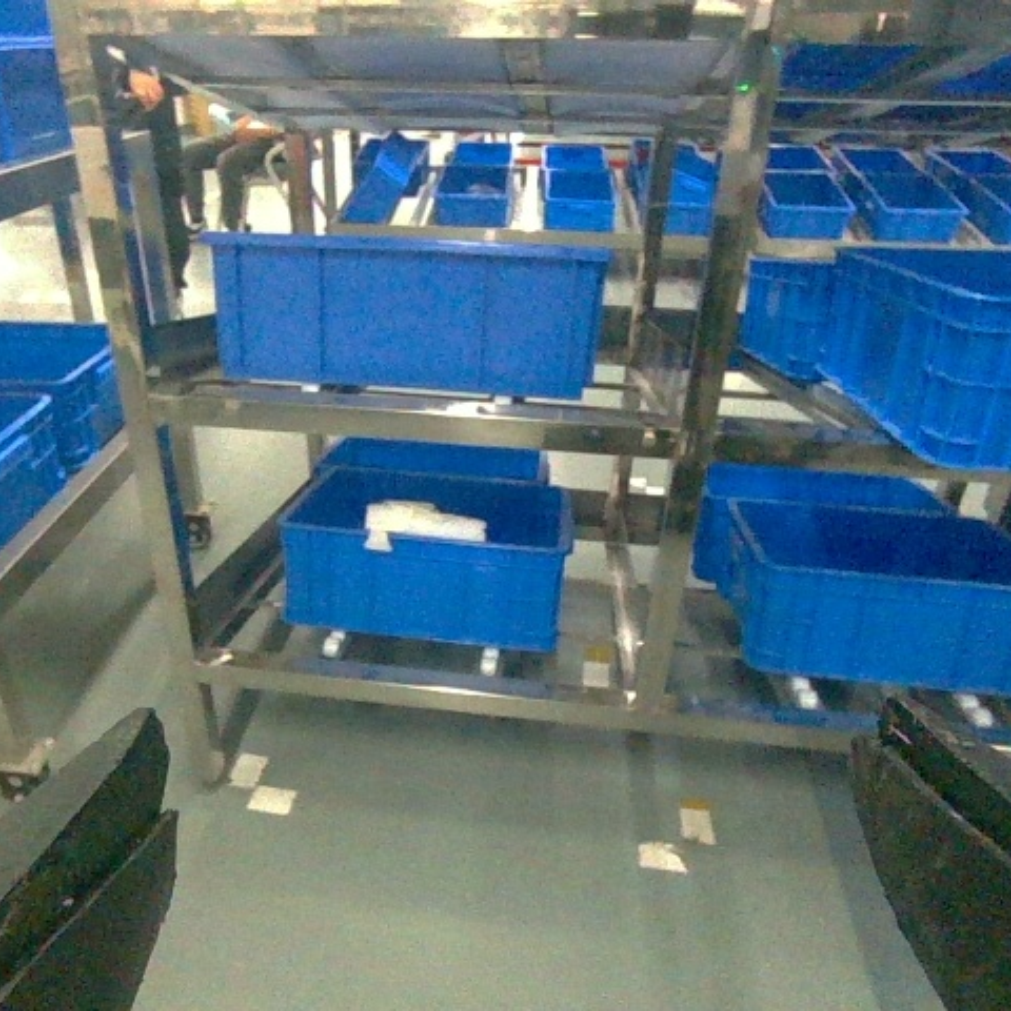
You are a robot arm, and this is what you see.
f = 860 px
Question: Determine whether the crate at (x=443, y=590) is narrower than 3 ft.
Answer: yes

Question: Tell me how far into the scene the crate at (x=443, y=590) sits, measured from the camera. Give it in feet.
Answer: approximately 4.1 ft

